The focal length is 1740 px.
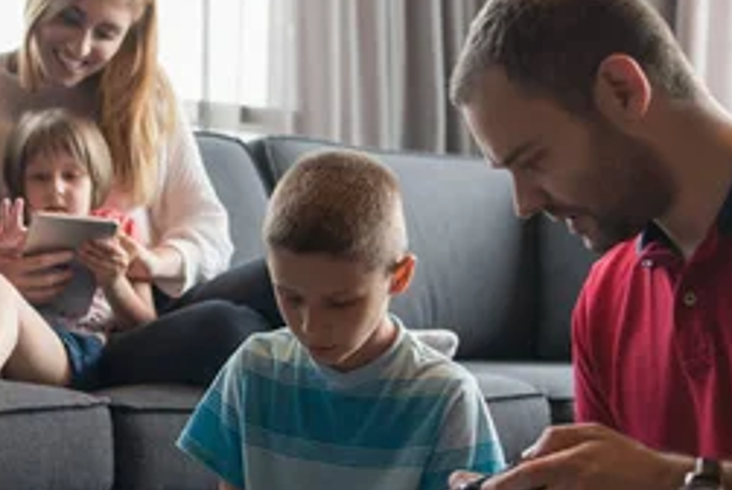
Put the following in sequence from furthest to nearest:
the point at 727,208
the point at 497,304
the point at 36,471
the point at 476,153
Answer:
1. the point at 476,153
2. the point at 497,304
3. the point at 36,471
4. the point at 727,208

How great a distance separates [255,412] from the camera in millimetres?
1855

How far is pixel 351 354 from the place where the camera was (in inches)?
71.8

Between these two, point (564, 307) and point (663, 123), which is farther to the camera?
point (564, 307)

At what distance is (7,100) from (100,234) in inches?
16.9

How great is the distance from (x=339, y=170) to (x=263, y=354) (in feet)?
0.74

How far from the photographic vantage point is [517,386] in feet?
9.03

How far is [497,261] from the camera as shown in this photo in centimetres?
368

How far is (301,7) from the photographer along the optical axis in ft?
14.0

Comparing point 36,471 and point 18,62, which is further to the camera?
point 18,62

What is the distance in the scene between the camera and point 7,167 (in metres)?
2.73

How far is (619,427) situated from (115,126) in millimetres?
1484

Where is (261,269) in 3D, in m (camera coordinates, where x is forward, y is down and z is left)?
(2.68, 0.04, 0.16)

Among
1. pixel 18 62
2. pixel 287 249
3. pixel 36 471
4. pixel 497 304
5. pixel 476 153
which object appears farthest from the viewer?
pixel 476 153

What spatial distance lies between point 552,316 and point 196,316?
134 centimetres

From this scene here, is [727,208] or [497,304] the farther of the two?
[497,304]

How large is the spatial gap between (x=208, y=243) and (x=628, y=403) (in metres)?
1.43

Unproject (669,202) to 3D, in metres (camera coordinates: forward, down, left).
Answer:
(1.43, -0.03, -0.24)

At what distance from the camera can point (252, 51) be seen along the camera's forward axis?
4211 mm

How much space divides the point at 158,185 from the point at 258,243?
0.38m

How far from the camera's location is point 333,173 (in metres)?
1.80

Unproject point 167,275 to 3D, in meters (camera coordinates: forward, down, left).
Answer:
(2.72, 0.05, 0.31)

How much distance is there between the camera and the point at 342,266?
1751mm
